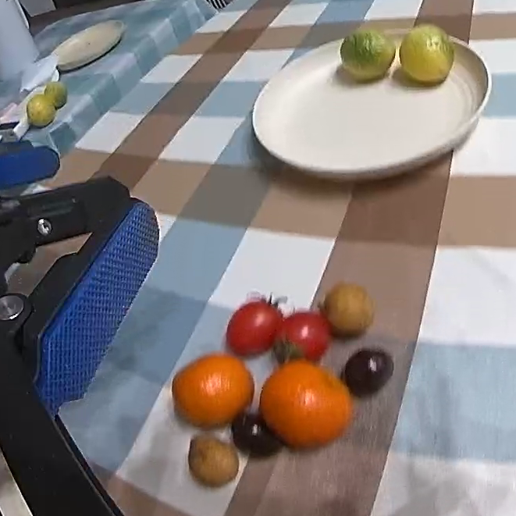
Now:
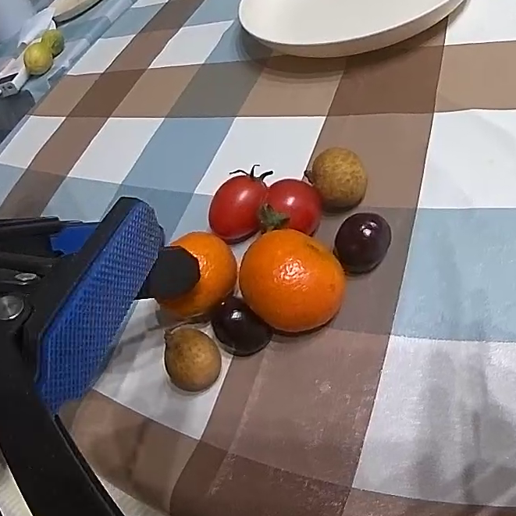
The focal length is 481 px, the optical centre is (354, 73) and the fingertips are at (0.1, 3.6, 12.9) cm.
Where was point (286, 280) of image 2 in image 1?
[303, 411]
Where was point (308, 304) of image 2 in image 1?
[321, 429]
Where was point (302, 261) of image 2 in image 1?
[314, 389]
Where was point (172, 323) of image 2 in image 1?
[194, 429]
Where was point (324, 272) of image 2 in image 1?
[333, 400]
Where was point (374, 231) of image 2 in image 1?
[379, 366]
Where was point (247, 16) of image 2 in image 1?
[260, 125]
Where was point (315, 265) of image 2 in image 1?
[325, 393]
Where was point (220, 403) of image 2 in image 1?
[237, 498]
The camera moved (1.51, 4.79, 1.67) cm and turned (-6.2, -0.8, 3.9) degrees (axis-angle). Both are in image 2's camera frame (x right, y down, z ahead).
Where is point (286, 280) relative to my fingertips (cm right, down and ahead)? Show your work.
Match in image 1: (303, 411)
Lens distortion: too large to triangulate
Depth by eye ≈ 16.0 cm
Right of the camera ≈ -2.5 cm
Down from the camera ≈ 7.5 cm
From the fingertips = (right, down, depth) - fingertips = (-2.5, 7.5, 16.0) - (0.1, 3.6, 12.9) = (-2.6, 3.9, 3.1) cm
Between the fingers? no
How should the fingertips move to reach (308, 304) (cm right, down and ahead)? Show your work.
Match in image 1: (321, 429)
Lens distortion: too large to triangulate
Depth by eye ≈ 15.9 cm
Right of the camera ≈ -1.7 cm
Down from the camera ≈ 8.3 cm
From the fingertips = (right, down, depth) - fingertips = (-1.7, 8.3, 15.9) - (0.1, 3.6, 12.9) = (-1.8, 4.7, 3.0) cm
Between the fingers? no
